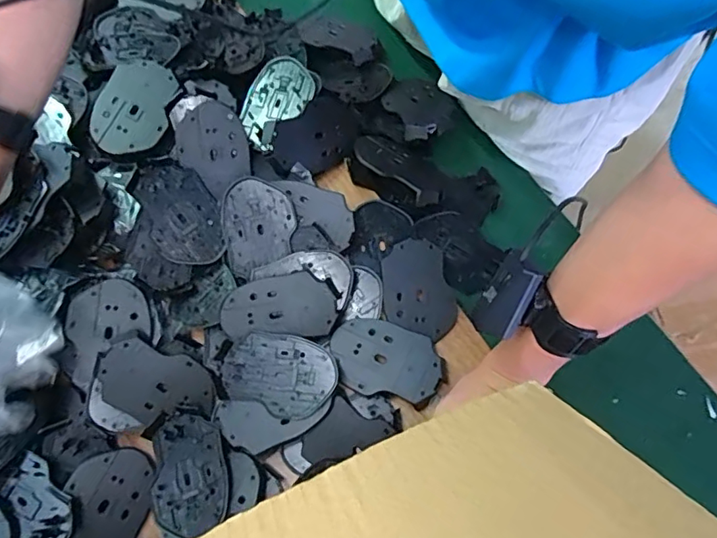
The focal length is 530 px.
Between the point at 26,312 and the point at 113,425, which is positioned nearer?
the point at 26,312

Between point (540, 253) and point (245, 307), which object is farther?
point (540, 253)

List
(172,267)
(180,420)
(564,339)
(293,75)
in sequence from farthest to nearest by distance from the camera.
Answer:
1. (293,75)
2. (172,267)
3. (180,420)
4. (564,339)

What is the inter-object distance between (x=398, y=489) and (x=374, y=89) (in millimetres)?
542

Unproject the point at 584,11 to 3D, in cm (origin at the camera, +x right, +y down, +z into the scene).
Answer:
(15.5, -17.7, 36.9)

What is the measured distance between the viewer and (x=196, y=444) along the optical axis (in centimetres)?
48.6

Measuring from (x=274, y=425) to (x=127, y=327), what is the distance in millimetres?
177

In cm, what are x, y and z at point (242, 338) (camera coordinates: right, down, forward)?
(-11.4, 6.8, 51.1)

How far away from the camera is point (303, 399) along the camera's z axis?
1.602 ft

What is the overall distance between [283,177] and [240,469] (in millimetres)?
300

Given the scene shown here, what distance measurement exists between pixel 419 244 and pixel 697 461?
340mm

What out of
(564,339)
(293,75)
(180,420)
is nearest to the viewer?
(564,339)

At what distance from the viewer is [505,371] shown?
46.3 centimetres

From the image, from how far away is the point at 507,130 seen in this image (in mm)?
588

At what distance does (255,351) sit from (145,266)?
14.8cm

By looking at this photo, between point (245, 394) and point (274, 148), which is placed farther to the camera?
point (274, 148)

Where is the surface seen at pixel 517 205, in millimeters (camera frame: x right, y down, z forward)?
(183, -73, 612)

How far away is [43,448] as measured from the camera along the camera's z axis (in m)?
0.476

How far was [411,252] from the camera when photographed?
54.6cm

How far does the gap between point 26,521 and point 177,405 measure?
15.7 cm

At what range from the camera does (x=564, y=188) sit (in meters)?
0.651

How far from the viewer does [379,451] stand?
25.8 centimetres

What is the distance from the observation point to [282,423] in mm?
486
